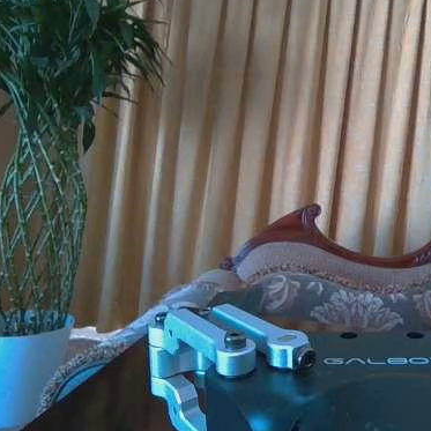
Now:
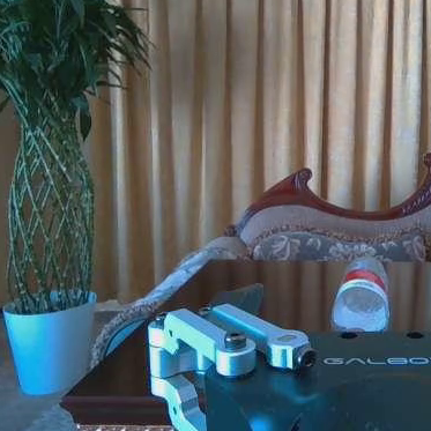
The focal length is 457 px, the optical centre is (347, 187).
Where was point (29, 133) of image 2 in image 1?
[26, 139]
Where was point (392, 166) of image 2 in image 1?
[409, 211]
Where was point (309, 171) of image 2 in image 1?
[318, 207]
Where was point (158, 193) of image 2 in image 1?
[158, 215]
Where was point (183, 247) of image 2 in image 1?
[173, 278]
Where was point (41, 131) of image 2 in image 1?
[38, 138]
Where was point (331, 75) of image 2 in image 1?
[351, 109]
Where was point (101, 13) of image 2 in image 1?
[118, 23]
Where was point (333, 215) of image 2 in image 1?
[339, 257]
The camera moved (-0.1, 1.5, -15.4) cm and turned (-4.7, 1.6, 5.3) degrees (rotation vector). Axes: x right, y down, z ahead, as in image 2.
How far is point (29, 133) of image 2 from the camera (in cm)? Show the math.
In image 1: (26, 139)
Lens distortion: small
With the camera's turn undone = (26, 139) rotated by (4.7, -1.6, -5.3) degrees = (-2, 131)
Disparity in x = -2 − 29 = -31 px
Pixels from centre = -2 − 347 = -349 px
Depth = (focal length × move right − pixels from centre × move ahead) ÷ disparity = (457 × (-0.1) − (-349) × (-15.4)) ÷ (-31) = (-45.7 − 5374.6) ÷ (-31) = -5420.3 ÷ (-31) = 174.8 cm
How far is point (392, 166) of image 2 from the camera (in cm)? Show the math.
In image 1: (409, 211)
Lens distortion: small
With the camera's turn undone = (409, 211) rotated by (4.7, -1.6, -5.3) degrees = (396, 168)
Disparity in x = 396 − 392 = 4 px, too small to triangulate
Estimated depth ≈ 255.4 cm
